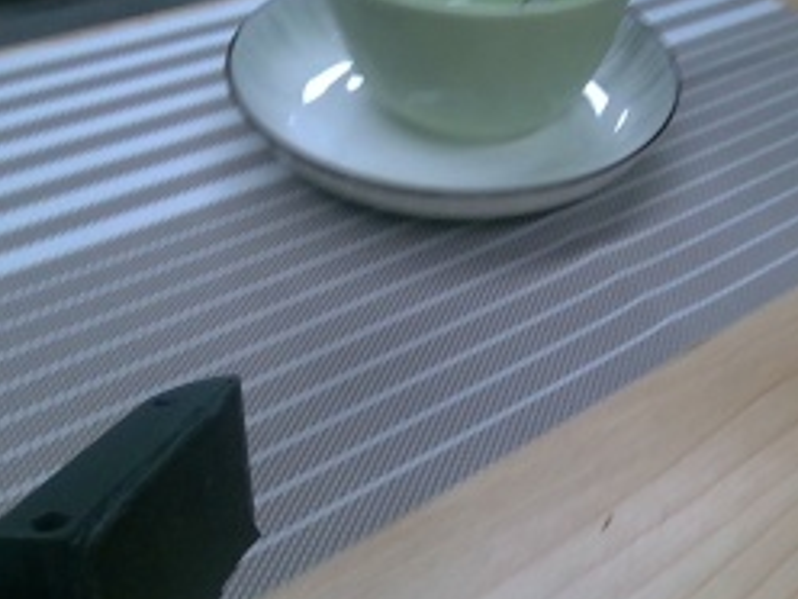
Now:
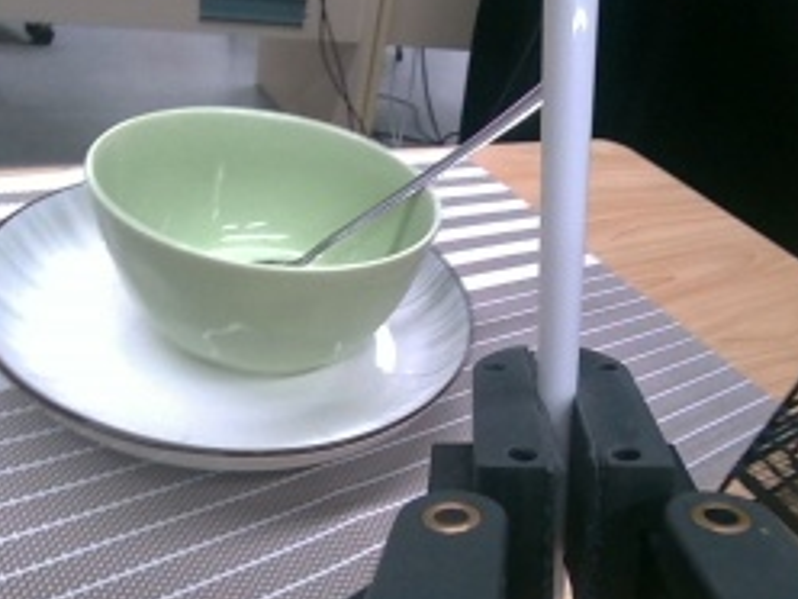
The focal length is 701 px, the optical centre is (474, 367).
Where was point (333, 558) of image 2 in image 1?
[583, 286]
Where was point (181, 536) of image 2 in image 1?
[452, 278]
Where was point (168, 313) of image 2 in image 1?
[407, 83]
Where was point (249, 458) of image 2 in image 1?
[506, 197]
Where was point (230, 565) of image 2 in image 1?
[498, 297]
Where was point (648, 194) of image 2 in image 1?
out of view
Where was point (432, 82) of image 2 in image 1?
out of view
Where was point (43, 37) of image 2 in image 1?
out of view
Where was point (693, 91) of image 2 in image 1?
out of view
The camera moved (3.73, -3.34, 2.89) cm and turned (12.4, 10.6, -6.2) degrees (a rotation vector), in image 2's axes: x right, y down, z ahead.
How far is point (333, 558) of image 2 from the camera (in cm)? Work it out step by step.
Same point in image 1: (583, 286)
Lens distortion: small
Without the rotation = (583, 286) rotated by (-12.4, -10.6, 6.2) degrees = (452, 444)
Disparity in x = 452 - 333 = 119 px
Pixels from centre = 452 - 474 = -22 px
Depth = (focal length * move right - pixels from centre * move ahead) / disparity = (701 * 3.73 - (-22) * 2.89) / 119 = (2614.73 - (-63.58)) / 119 = 2678.31 / 119 = 22.5 cm
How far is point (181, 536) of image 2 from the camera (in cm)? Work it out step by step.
Same point in image 1: (452, 278)
Lens distortion: small
Without the rotation = (452, 278) rotated by (-12.4, -10.6, 6.2) degrees = (322, 421)
Disparity in x = 322 - 181 = 141 px
Pixels from centre = 322 - 474 = -152 px
Depth = (focal length * move right - pixels from centre * move ahead) / disparity = (701 * 3.73 - (-152) * 2.89) / 141 = (2614.73 - (-439.28)) / 141 = 3054.01 / 141 = 21.7 cm
